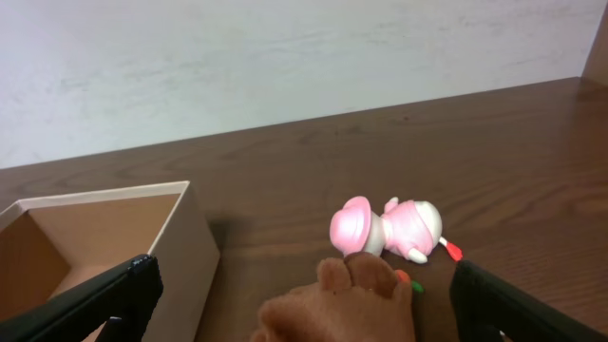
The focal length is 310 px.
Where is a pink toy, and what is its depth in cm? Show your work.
Position in the image: (404, 232)
Edges: (332, 221), (440, 234)
Span in pixels = sqrt((440 - 332)^2 + (234 - 221)^2) = 109 px
True span ≈ 10.1 cm
Depth = focal length * true span / span in pixels = 310 * 10.1 / 109 = 28.7 cm
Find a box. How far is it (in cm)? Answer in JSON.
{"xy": [70, 234], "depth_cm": 33.0}
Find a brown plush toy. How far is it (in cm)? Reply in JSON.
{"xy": [349, 308], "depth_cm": 18.3}
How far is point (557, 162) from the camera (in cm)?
39.2
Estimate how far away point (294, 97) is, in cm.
59.9
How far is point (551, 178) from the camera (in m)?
0.370
